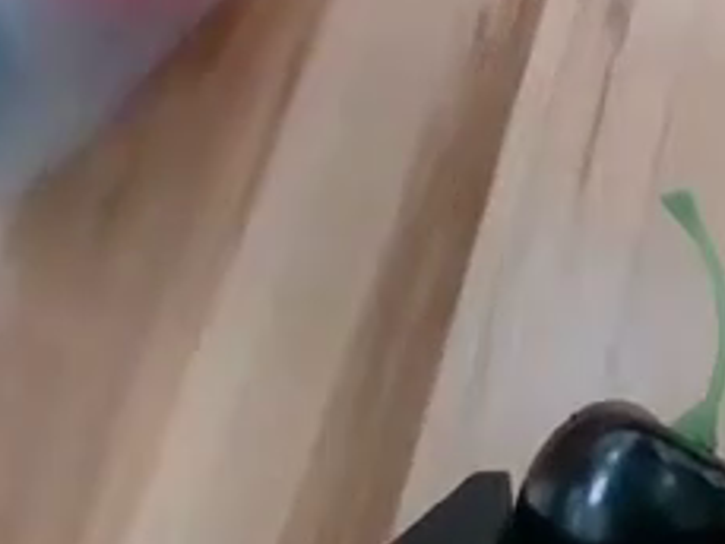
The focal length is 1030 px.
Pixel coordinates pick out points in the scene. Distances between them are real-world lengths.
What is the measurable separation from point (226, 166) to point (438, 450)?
72 mm

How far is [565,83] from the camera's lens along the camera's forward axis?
0.699 ft

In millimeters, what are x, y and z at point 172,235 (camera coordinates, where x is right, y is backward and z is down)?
(-35, -209, -7)

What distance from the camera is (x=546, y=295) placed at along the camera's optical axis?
0.638 ft

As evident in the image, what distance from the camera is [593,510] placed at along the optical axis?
0.090 meters

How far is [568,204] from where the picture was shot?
0.202m

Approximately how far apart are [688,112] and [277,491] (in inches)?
4.39

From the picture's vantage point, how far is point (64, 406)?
0.197m

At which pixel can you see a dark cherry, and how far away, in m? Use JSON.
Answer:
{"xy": [644, 539], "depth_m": 0.088}

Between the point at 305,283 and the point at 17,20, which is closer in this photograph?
the point at 17,20

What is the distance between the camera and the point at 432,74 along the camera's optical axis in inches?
8.57

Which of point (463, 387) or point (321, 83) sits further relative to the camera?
point (321, 83)

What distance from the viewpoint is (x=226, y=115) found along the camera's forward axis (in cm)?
21.9

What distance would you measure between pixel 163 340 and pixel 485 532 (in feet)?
0.405

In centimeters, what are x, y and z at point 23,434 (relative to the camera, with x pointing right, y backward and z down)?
(-5.9, -19.6, 3.0)

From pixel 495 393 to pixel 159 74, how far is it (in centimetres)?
9.7

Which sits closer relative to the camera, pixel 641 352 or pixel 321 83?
pixel 641 352

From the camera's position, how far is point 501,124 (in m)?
0.211
